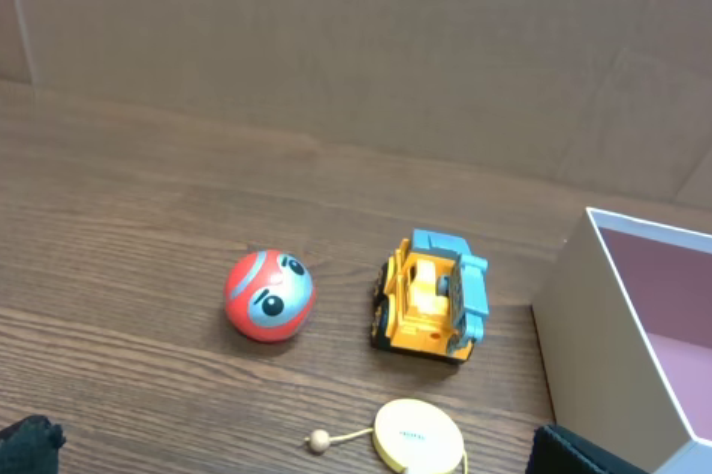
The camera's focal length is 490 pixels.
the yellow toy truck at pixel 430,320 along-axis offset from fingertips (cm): 18
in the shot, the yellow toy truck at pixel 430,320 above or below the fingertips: above
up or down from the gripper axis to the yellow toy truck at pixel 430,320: down
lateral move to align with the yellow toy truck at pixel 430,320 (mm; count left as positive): -80
